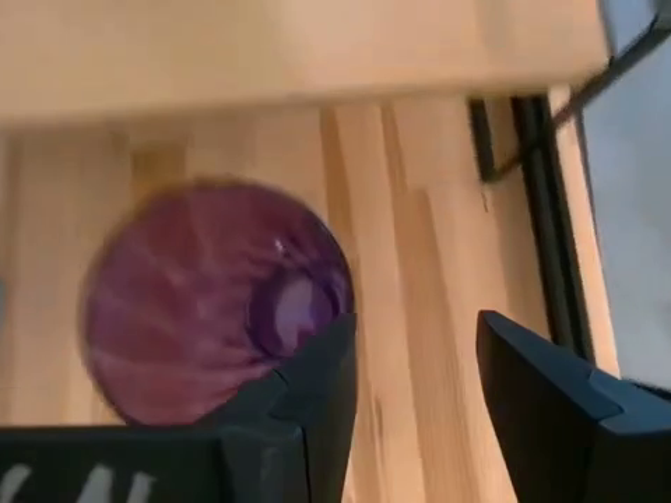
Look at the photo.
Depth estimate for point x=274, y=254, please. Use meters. 0.311m
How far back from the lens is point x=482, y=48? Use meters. 0.172m
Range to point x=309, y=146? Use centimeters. 32.6cm
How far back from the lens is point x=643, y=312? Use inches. 42.3in
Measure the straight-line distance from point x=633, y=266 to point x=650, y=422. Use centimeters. 127.0cm
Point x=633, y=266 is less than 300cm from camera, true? yes
